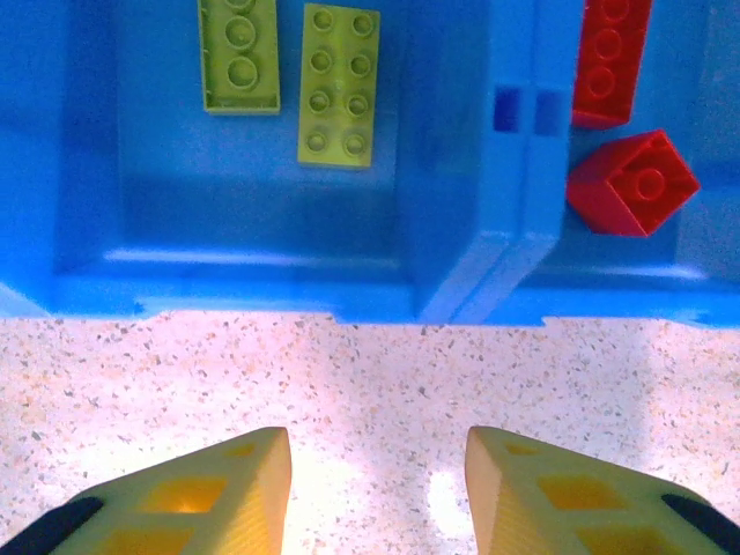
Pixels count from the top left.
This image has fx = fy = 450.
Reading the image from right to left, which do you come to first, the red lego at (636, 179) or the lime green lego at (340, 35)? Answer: the red lego
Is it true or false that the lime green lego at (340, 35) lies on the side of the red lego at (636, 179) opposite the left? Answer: false
